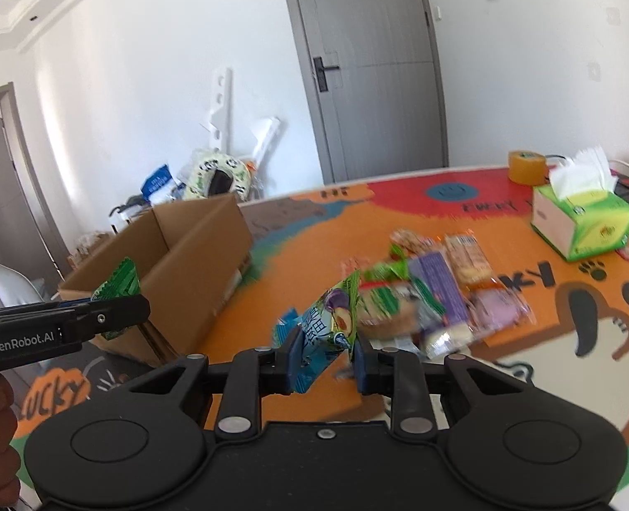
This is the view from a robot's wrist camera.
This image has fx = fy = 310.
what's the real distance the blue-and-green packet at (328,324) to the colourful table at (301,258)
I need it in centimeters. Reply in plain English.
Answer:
27.8 centimeters
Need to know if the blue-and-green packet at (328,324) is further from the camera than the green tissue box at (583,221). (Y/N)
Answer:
N
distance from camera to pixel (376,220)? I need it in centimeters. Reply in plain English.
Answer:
Around 45.8 centimeters.
